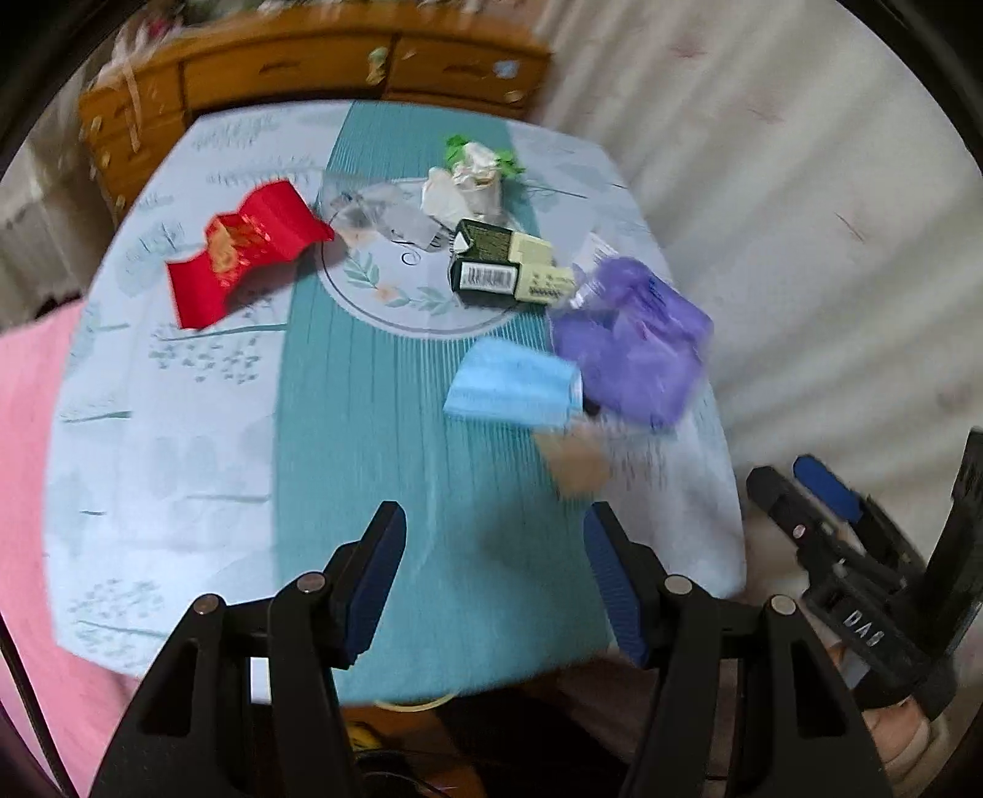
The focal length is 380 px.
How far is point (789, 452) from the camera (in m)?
0.31
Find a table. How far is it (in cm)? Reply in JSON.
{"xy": [185, 442], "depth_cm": 20.2}
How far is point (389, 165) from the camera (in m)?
0.34
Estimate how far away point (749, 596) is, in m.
0.34
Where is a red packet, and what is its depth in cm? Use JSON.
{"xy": [246, 252], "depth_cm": 22.4}
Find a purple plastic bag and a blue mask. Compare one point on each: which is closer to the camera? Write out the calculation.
Purple plastic bag: at (633, 344), depth ≈ 29.8 cm
Blue mask: at (516, 387), depth ≈ 25.8 cm
Compare the depths: 25.8 < 29.8
Closer: blue mask
